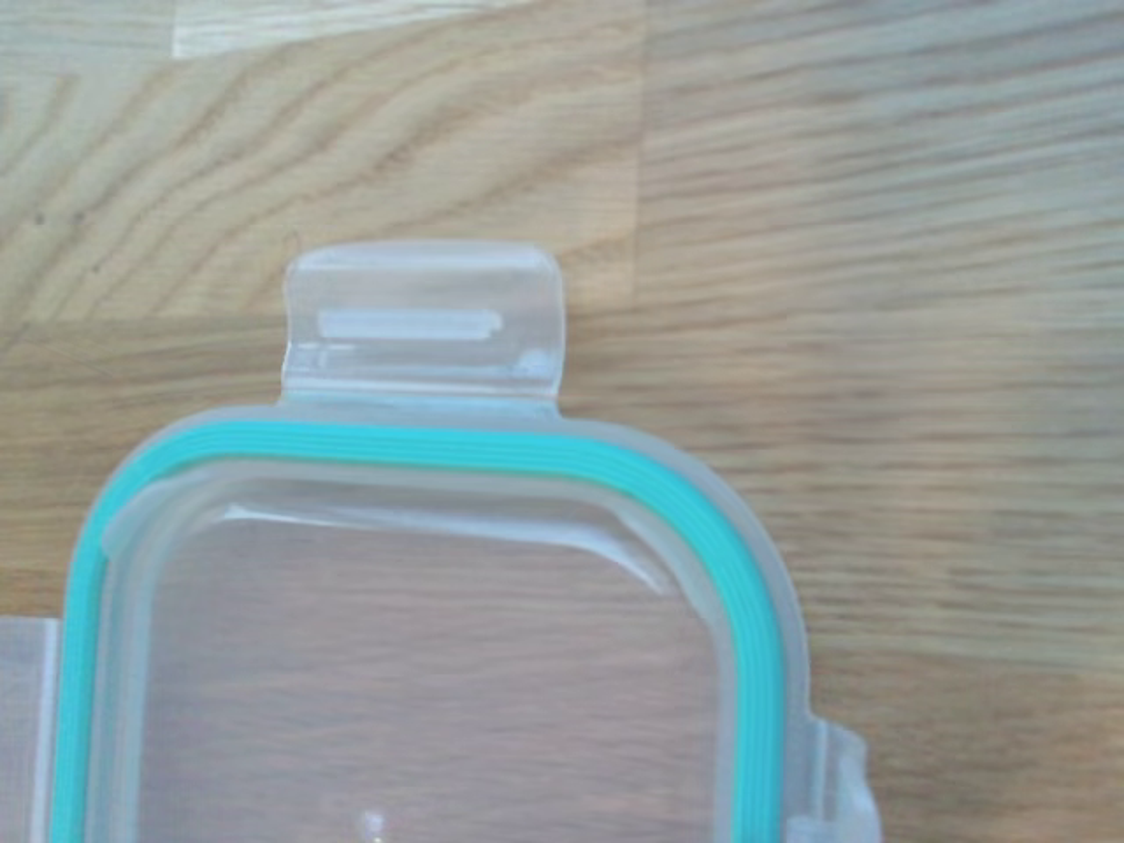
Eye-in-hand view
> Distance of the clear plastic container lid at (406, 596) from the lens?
18cm.
